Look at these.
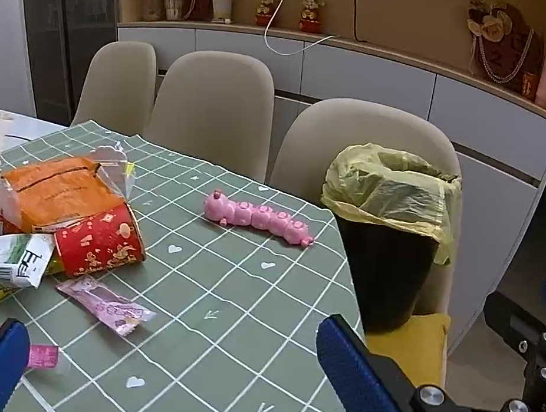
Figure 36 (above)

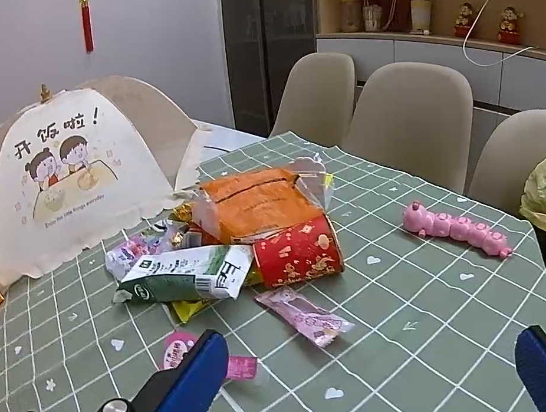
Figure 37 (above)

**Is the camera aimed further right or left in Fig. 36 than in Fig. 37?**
Right

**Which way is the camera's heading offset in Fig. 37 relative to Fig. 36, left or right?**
Left

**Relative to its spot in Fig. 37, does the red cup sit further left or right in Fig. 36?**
Left

